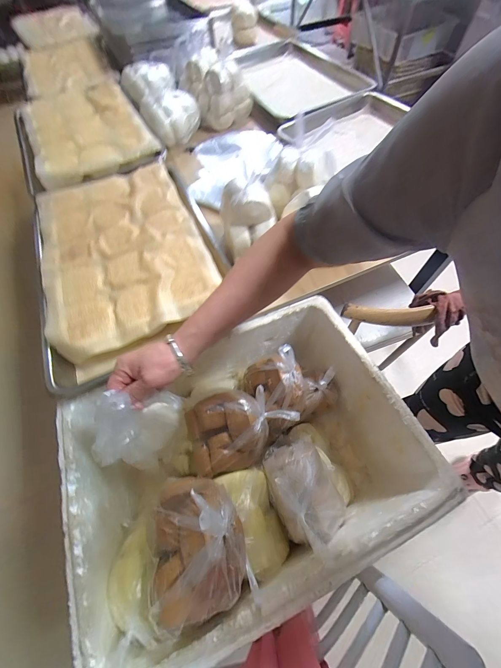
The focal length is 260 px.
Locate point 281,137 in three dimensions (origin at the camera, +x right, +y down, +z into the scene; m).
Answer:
(0.098, -0.613, 0.820)

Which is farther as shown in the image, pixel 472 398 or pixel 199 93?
pixel 199 93

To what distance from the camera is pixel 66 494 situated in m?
0.419

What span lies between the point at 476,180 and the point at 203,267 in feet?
1.502

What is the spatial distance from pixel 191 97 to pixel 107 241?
0.601m

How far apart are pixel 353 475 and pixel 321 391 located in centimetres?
24.5

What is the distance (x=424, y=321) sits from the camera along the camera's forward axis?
596 mm

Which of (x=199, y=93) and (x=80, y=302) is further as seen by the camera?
(x=199, y=93)

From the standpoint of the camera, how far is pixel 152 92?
35.87 inches

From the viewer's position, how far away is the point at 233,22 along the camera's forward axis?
3.876 feet

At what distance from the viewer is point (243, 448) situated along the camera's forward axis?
0.488 meters

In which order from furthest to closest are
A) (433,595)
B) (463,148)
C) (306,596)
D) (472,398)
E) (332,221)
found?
(433,595) → (472,398) → (306,596) → (332,221) → (463,148)

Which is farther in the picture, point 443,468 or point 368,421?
point 368,421

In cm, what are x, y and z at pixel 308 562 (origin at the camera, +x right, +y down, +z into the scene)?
(8.8, 34.6, 39.8)

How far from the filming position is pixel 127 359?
0.305 metres

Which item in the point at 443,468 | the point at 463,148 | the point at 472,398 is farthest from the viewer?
the point at 472,398

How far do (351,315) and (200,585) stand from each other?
0.552 meters

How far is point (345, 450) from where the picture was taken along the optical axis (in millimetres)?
713

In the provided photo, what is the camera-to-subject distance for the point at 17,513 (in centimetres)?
110.4

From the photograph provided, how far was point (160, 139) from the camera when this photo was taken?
2.697 ft

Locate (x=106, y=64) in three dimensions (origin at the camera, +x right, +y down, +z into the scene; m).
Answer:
(-0.567, -1.064, 1.039)

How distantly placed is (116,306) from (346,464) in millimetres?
665

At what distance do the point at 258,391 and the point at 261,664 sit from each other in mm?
389
